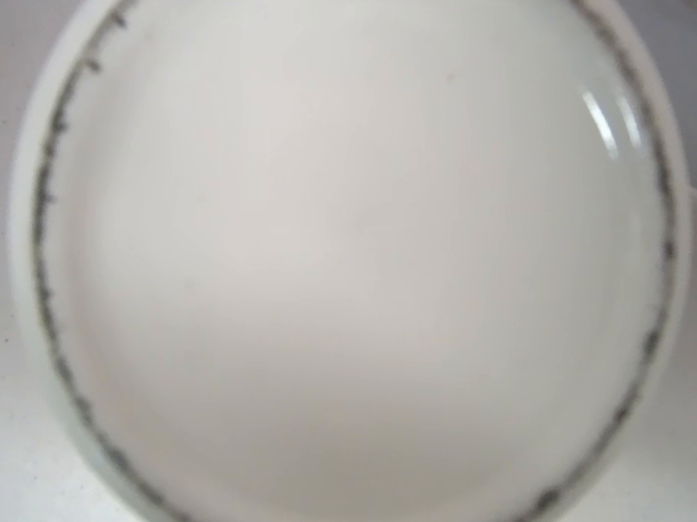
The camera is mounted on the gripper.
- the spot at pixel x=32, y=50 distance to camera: 13 centimeters
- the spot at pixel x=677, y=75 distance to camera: 14 centimeters
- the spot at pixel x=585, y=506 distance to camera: 14 centimeters
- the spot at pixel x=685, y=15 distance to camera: 14 centimeters
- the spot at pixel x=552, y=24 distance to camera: 5 centimeters
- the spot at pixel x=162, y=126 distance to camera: 6 centimeters
